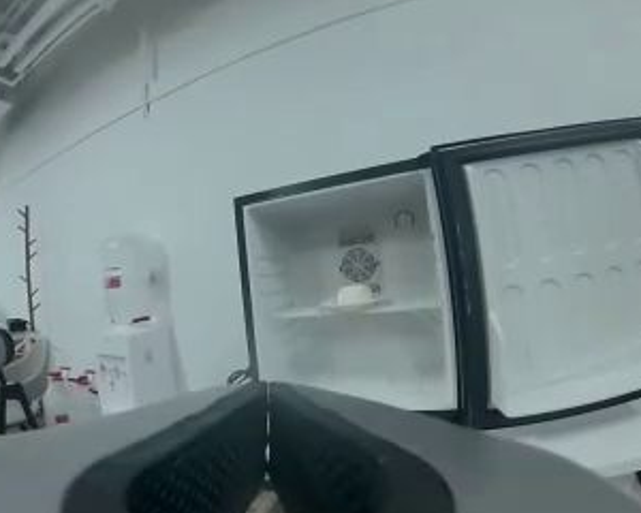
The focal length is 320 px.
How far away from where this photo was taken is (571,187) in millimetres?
445

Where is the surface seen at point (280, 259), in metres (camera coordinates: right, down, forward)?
(-0.095, 0.009, 0.779)

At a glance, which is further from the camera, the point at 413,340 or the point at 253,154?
the point at 253,154

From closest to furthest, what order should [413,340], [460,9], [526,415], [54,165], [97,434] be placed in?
[97,434] → [526,415] → [413,340] → [460,9] → [54,165]

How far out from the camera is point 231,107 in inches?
54.49

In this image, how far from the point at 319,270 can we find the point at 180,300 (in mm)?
962

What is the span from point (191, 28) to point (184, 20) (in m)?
0.107

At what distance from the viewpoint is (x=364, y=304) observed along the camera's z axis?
0.621 m

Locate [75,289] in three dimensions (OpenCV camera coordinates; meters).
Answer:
(-1.547, 0.249, 1.724)

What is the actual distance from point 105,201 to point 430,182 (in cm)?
184.2

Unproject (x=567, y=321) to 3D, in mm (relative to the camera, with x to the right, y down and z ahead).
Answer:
(378, 105, 446)

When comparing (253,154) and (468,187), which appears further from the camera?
(253,154)

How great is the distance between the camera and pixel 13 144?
6.916 feet

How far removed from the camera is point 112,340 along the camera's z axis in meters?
1.286

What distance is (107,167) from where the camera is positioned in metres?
1.648

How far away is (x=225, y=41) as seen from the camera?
1.393 m

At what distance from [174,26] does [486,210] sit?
1982mm

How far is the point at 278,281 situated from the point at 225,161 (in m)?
0.877

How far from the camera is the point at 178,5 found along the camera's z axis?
149.5 cm

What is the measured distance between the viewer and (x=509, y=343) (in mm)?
463

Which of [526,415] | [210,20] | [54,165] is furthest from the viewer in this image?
[54,165]

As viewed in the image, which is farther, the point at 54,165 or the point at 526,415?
the point at 54,165

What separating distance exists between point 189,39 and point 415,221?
163.7 centimetres
